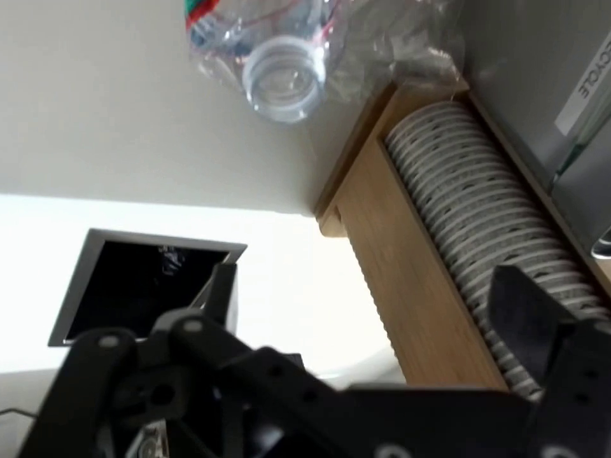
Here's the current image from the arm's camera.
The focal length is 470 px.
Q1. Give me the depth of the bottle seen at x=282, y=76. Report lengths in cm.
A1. 16.8 cm

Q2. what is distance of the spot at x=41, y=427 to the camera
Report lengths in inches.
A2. 3.1 in

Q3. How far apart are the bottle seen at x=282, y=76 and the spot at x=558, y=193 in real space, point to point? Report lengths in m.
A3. 0.226 m

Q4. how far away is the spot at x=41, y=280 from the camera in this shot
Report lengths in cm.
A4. 52.0 cm

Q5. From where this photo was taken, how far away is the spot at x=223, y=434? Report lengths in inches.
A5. 3.9 in

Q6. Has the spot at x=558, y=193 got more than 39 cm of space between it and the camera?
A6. No

